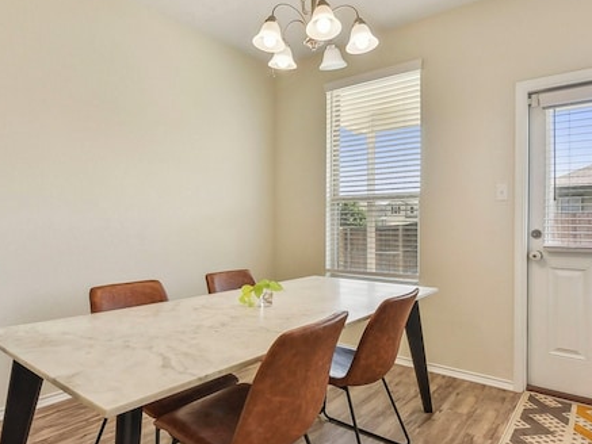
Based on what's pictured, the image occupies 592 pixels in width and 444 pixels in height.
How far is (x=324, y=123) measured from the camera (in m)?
3.77

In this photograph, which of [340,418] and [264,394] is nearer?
[264,394]

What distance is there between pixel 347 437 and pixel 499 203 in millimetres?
1783

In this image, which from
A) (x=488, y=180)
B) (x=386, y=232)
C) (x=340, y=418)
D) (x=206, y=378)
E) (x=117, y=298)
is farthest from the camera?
(x=386, y=232)

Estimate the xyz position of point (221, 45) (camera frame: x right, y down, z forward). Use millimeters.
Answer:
(-628, -1485, 3570)

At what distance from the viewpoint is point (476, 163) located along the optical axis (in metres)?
2.96

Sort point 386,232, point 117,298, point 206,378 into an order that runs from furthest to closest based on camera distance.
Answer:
1. point 386,232
2. point 117,298
3. point 206,378

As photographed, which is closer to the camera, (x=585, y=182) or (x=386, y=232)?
(x=585, y=182)

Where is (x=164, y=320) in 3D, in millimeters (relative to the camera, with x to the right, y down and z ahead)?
(-538, 402, 1725)

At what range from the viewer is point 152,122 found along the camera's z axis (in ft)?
10.1

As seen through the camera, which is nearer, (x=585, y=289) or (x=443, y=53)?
(x=585, y=289)

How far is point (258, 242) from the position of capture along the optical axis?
3.94m

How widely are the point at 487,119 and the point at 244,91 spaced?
2019mm

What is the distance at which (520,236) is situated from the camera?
2.77 m

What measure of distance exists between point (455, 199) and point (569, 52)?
111cm

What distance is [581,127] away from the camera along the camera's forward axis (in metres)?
2.65

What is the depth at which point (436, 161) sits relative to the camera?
314 cm

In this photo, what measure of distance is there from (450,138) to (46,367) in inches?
110

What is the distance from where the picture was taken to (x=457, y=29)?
3042 millimetres

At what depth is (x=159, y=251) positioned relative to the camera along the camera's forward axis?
10.2 feet

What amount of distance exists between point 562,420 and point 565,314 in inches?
24.9

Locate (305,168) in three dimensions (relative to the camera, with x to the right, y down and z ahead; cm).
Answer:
(8, -49, 389)

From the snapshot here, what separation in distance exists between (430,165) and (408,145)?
25 centimetres
